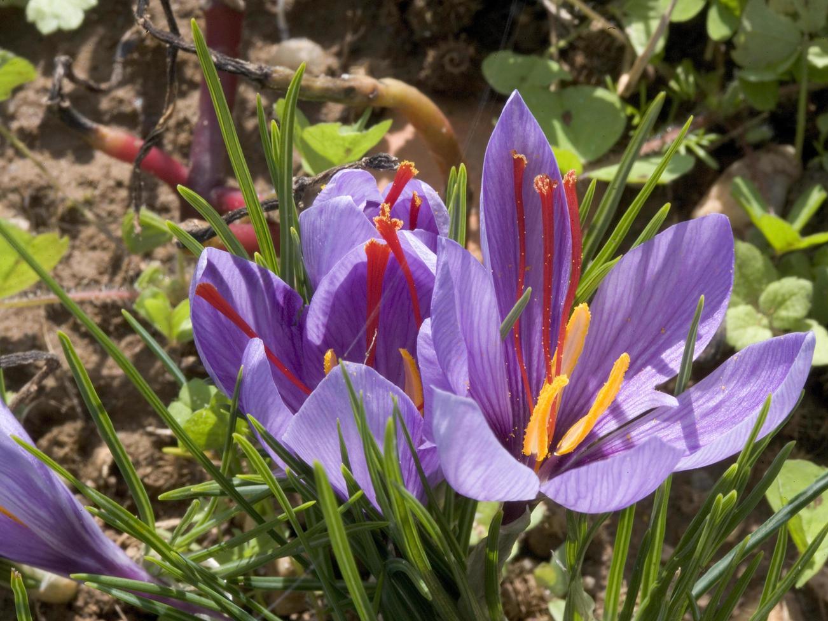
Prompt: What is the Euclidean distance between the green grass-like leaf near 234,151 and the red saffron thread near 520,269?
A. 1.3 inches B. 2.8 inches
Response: A

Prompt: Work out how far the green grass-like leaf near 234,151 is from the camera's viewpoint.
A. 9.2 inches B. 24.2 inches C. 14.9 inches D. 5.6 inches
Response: D

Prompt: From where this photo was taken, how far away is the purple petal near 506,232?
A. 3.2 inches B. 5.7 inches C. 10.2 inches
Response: B

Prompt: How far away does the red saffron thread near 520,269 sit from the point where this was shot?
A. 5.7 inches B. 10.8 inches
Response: A

